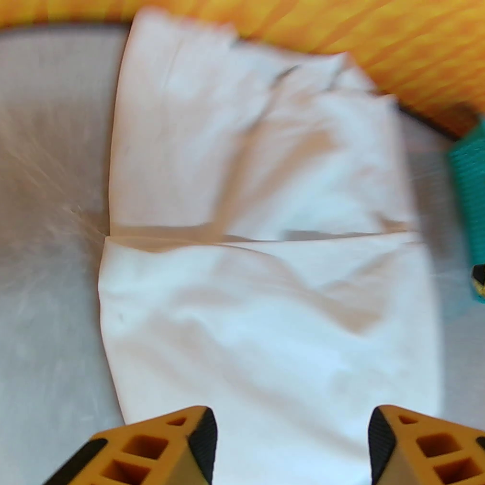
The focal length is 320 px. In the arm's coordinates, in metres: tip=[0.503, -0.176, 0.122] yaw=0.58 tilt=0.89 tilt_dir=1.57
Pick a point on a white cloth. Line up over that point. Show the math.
White cloth: pixel (267, 291)
Going straight down, the gripper lands at: (165, 363)
Offset right in the picture ≈ 0.075 m
Offset up in the picture ≈ 0.051 m
Picture right, in the arm's axes = (cos(yaw), sin(yaw)) = (cos(0.58), sin(0.58)) = (0.836, 0.548)
Picture up, in the arm's axes = (-sin(yaw), cos(yaw)) = (-0.548, 0.836)
Move = offset right · picture right + offset up · picture up = 0.075 · (0.836, 0.548) + 0.051 · (-0.548, 0.836) = (0.035, 0.084) m
Goal = tip + move = (0.503, -0.176) + (0.035, 0.084) = (0.538, -0.092) m
Length of the move = √(0.035² + 0.084²) = 0.091 m
Lined up already (within 0.02 m)? 0.091 ≥ 0.02, so no
